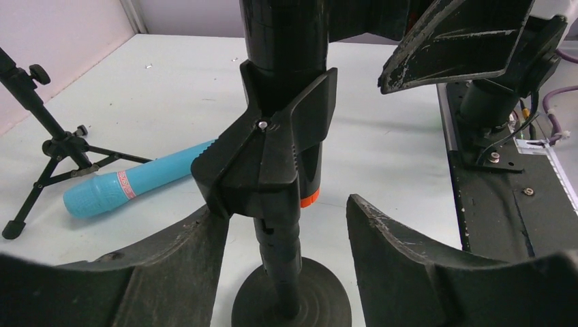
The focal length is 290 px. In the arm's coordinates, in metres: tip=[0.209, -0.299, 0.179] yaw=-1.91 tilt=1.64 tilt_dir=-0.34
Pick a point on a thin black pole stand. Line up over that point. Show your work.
Thin black pole stand: pixel (67, 144)
Spot straight below the gripper: (288, 201)
Offset right in the image: about -0.286 m
Offset up in the image: about 0.177 m
Image right, in the arm's axes = (cos(yaw), sin(yaw)) = (cos(-1.91), sin(-1.91)) = (-0.333, -0.943)
Image up, in the arm's axes = (-sin(yaw), cos(yaw)) = (0.943, -0.333)
Move = offset right * image right + offset up * image up = -0.286 * (-0.333, -0.943) + 0.177 * (0.943, -0.333) = (0.262, 0.211) m
Target = tip + move = (0.209, -0.299) + (0.262, 0.211) = (0.471, -0.088) m
Distance to move = sqrt(0.262^2 + 0.211^2) = 0.336 m
Already lined up (within 0.02 m)? 0.336 >= 0.02, so no
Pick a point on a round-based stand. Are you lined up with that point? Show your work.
Round-based stand: pixel (324, 300)
Spot straight below the gripper: (288, 201)
Offset right in the image: about 0.019 m
Offset up in the image: about 0.006 m (measured parallel to the ground, though from here the point appears below the landing spot)
Image right, in the arm's axes = (cos(yaw), sin(yaw)) = (cos(-1.91), sin(-1.91)) = (-0.333, -0.943)
Image up, in the arm's axes = (-sin(yaw), cos(yaw)) = (0.943, -0.333)
Move = offset right * image right + offset up * image up = 0.019 * (-0.333, -0.943) + 0.006 * (0.943, -0.333) = (-0.001, -0.020) m
Target = tip + move = (0.209, -0.299) + (-0.001, -0.020) = (0.208, -0.319) m
Distance to move = sqrt((-0.001)^2 + (-0.020)^2) = 0.02002 m
Lined up (within 0.02 m)? 0.02002 >= 0.02, so no
